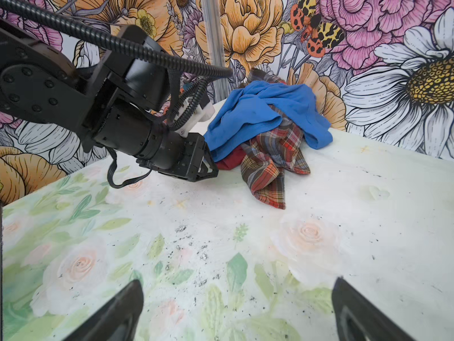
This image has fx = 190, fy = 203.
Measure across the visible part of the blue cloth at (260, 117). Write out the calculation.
Real size ≈ 26.7 cm
Edge pixels: (209, 124), (316, 111)
Apparent size = √((316 − 209)² + (124 − 111)²) = 108 px
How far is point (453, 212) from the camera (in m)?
0.305
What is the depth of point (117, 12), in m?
0.480
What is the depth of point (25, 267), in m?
0.314
